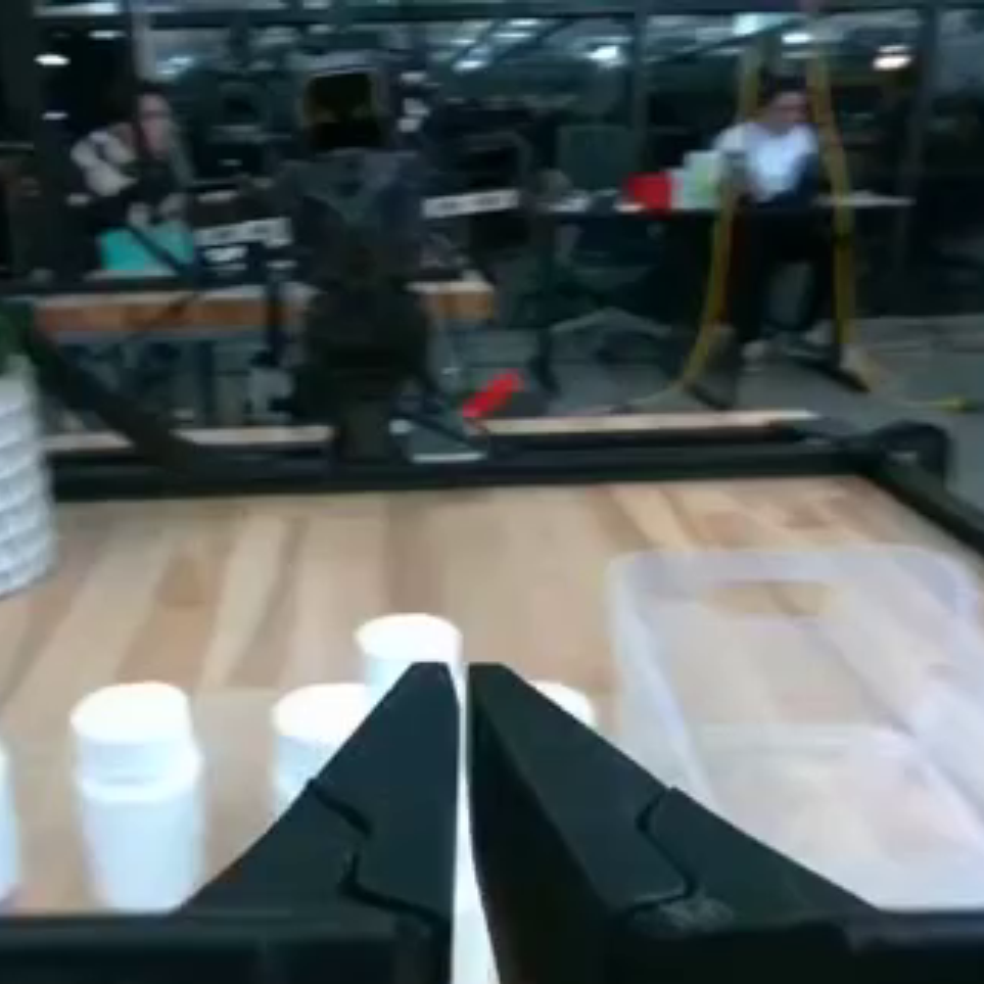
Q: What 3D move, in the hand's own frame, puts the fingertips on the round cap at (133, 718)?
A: Left by 9.2 centimeters / down by 10.9 centimeters / forward by 18.6 centimeters
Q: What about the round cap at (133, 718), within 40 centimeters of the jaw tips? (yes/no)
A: Yes
